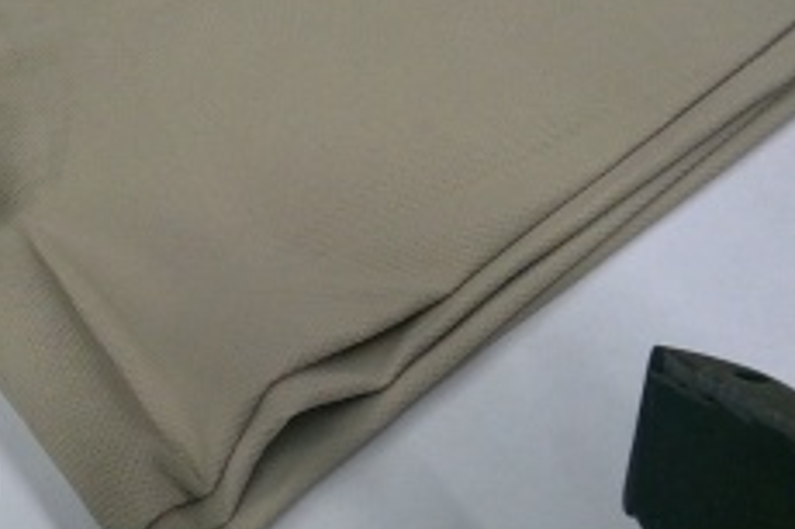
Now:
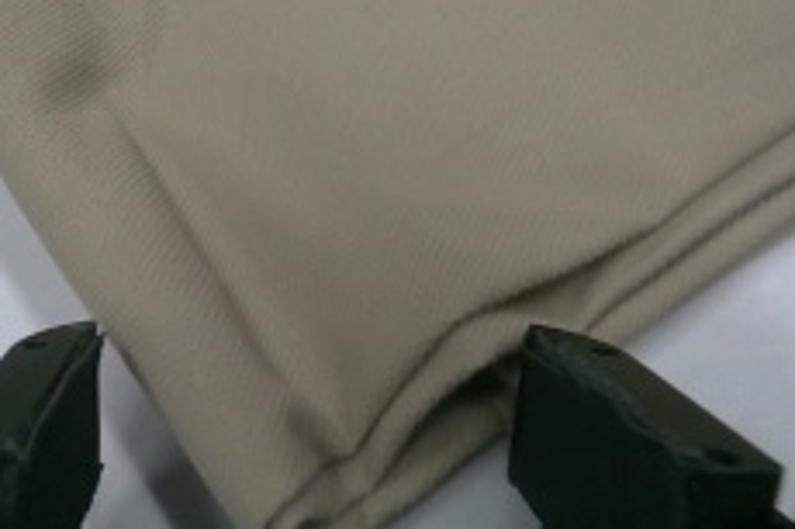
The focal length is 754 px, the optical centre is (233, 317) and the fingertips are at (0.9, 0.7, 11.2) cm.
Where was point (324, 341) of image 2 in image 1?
[181, 404]
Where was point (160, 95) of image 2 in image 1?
[62, 215]
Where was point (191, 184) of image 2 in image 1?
[86, 288]
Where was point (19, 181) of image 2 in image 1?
out of view
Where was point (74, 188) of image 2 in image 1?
out of view
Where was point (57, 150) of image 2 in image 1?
out of view
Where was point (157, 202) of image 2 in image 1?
[56, 301]
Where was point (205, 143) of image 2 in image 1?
[98, 253]
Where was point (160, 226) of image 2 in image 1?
[57, 319]
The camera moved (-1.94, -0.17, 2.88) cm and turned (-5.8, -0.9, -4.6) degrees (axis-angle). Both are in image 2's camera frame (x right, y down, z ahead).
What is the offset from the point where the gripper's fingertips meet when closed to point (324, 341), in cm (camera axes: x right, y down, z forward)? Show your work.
Same point in image 1: (181, 404)
Lens distortion: small
Without the rotation = (181, 404) rotated by (5.8, 0.9, 4.6) degrees = (189, 323)
Parallax in x = 189 - 324 = -135 px
Pixels from centre = 189 - 233 = -44 px
Depth = (focal length * move right - pixels from centre * move ahead) / parallax = (754 * (-1.94) - (-44) * 2.88) / (-135) = (-1462.76 - (-126.72)) / (-135) = -1336.04 / (-135) = 9.9 cm
Right of the camera = (x - centre x) * depth / focal length = (324 - 233) * 9.9 / 754 = 1.2 cm
Down from the camera = (y - centre y) * depth / focal length = (341 - 317) * 9.9 / 754 = 0.3 cm
Offset = (right, down, depth) - fingertips = (1.2, 0.3, 9.9) - (0.9, 0.7, 11.2) = (0.3, -0.4, -1.3) cm
Between the fingers? yes
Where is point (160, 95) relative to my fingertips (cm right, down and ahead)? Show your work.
Same point in image 1: (62, 215)
Lens distortion: small
Without the rotation = (62, 215) rotated by (5.8, 0.9, 4.6) degrees = (83, 123)
Parallax in x = 83 - 160 = -77 px
Pixels from centre = 83 - 233 = -150 px
Depth = (focal length * move right - pixels from centre * move ahead) / parallax = (754 * (-1.94) - (-150) * 2.88) / (-77) = (-1462.76 - (-432)) / (-77) = -1030.76 / (-77) = 13.4 cm
Right of the camera = (x - centre x) * depth / focal length = (160 - 233) * 13.4 / 754 = -1.3 cm
Down from the camera = (y - centre y) * depth / focal length = (95 - 317) * 13.4 / 754 = -3.9 cm
Offset = (right, down, depth) - fingertips = (-1.3, -3.9, 13.4) - (0.9, 0.7, 11.2) = (-2.2, -4.6, 2.2) cm
Between the fingers? no
